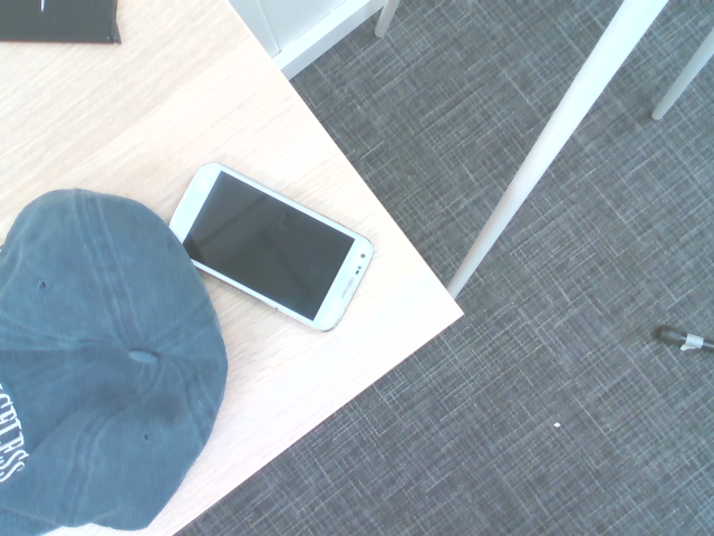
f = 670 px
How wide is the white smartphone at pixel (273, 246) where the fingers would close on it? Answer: Roughly 6.6 cm.
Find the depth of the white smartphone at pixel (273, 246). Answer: 43.6 cm from the camera.
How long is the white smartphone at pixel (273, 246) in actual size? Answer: It comes to about 12.7 cm.
